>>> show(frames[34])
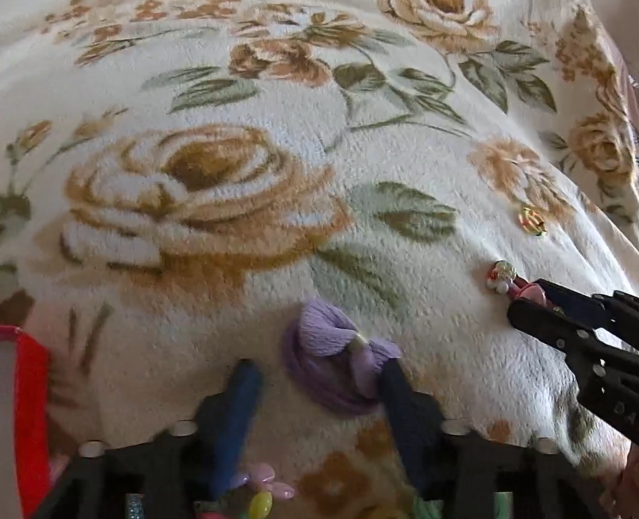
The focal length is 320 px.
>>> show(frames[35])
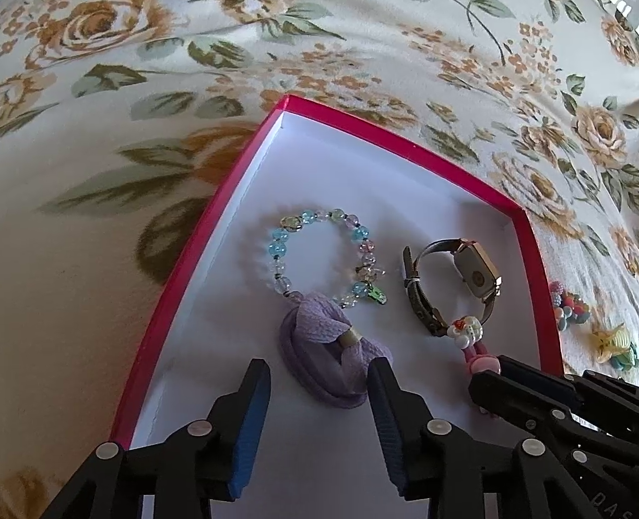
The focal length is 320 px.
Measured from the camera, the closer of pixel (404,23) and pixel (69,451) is pixel (69,451).
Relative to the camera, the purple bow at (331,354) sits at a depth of 13 centimeters.
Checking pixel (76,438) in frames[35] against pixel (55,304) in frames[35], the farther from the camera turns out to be pixel (55,304) in frames[35].
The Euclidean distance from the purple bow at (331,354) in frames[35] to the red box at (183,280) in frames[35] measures 7 centimeters.
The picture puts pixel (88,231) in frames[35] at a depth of 13 centimeters.
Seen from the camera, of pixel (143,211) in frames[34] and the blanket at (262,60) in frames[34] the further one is the blanket at (262,60) in frames[34].
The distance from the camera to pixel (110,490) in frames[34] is 5 centimeters.
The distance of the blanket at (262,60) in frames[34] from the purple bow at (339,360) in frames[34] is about 23 centimeters.
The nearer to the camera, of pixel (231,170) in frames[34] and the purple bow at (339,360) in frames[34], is the purple bow at (339,360) in frames[34].
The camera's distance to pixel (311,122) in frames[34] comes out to 19 centimeters.
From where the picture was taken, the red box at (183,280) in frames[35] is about 12 centimeters away.
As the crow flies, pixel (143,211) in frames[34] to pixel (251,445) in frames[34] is 10 centimeters.
